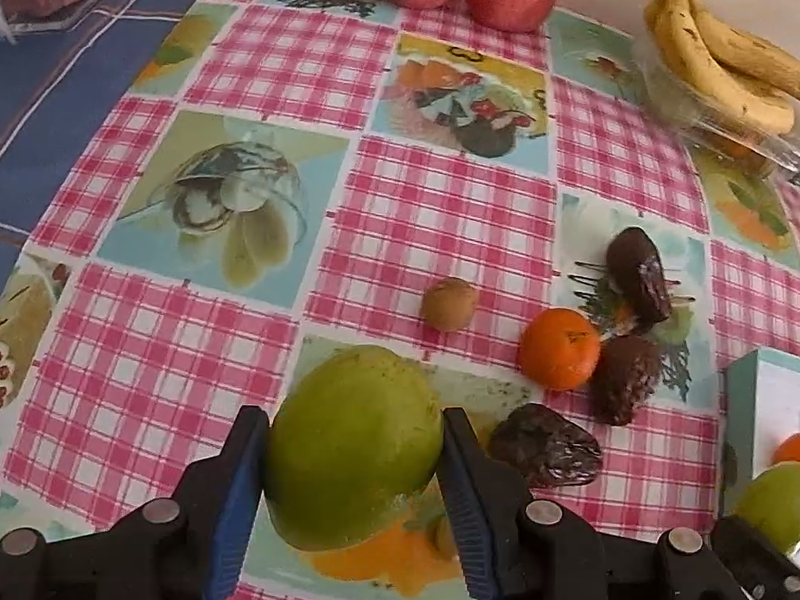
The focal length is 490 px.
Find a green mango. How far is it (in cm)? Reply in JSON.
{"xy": [353, 446], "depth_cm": 9.2}
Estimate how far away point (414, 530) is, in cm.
19.1
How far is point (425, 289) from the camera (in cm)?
24.3
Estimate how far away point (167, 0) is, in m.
0.356
